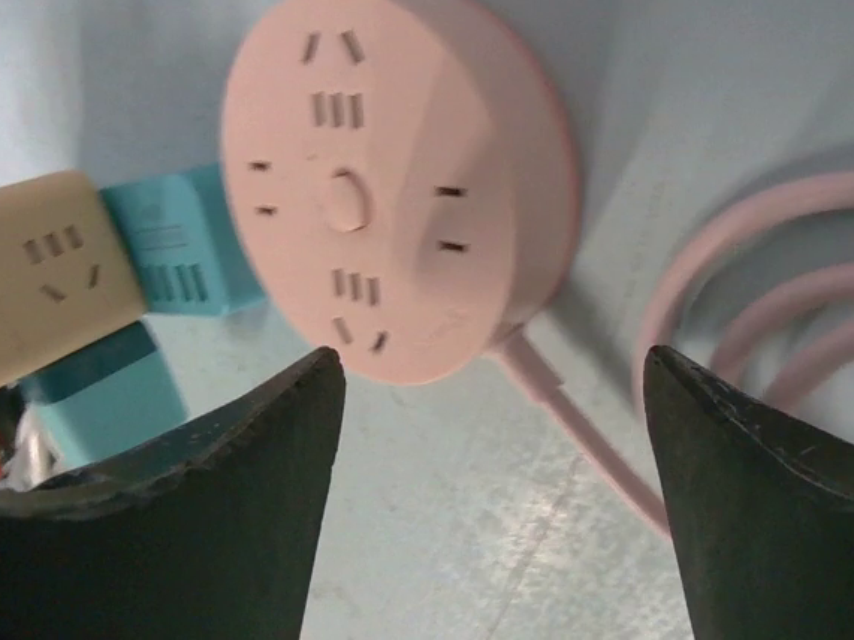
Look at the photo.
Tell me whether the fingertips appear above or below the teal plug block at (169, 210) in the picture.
Below.
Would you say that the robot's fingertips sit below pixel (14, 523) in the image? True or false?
False.
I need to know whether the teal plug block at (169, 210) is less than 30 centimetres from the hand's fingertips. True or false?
True.
